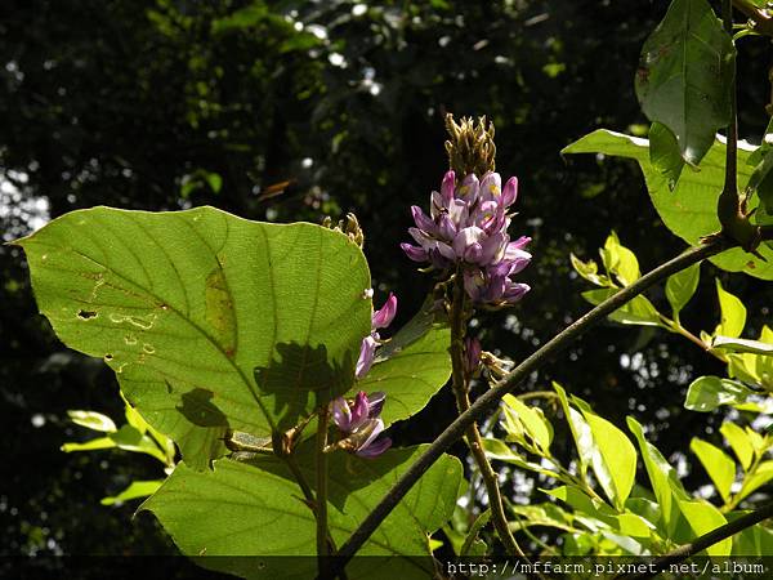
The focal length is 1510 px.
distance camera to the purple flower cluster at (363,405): 51.1 centimeters
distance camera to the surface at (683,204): 57.6 centimeters
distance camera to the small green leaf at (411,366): 53.0 centimeters
